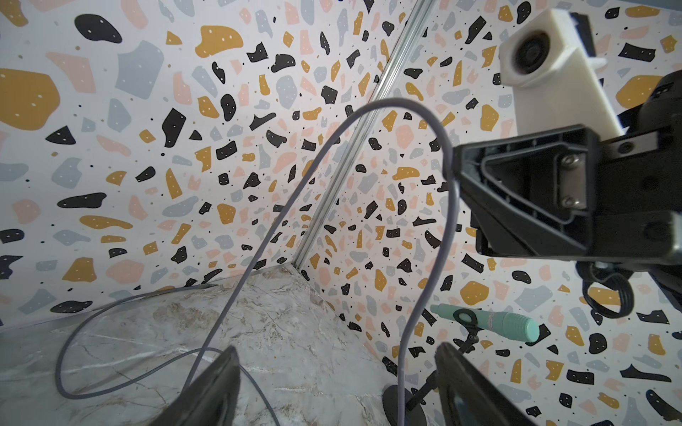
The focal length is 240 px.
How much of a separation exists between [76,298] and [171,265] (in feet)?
0.474

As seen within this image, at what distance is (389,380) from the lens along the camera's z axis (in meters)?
0.632

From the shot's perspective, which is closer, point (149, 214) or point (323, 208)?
point (149, 214)

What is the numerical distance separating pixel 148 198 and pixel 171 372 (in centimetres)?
28.5

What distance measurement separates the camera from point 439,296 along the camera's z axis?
66.4 centimetres

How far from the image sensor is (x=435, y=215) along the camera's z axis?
66.6 centimetres

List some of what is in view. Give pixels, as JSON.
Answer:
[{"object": "cable", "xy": [405, 343]}]

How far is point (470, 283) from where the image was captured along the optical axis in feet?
2.060

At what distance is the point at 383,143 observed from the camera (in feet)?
2.375

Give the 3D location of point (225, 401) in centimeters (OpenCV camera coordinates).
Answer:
(-3.7, 5.6, 8.0)

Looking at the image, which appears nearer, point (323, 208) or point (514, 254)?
point (514, 254)

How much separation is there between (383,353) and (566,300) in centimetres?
47.6

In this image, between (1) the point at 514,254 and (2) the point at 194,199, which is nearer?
(1) the point at 514,254

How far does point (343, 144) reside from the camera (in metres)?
0.723

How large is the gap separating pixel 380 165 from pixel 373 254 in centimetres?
25.6

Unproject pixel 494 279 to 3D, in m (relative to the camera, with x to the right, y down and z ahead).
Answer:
(0.397, 0.136, 0.602)

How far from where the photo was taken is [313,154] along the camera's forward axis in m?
0.654

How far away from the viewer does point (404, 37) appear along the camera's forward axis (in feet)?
2.133
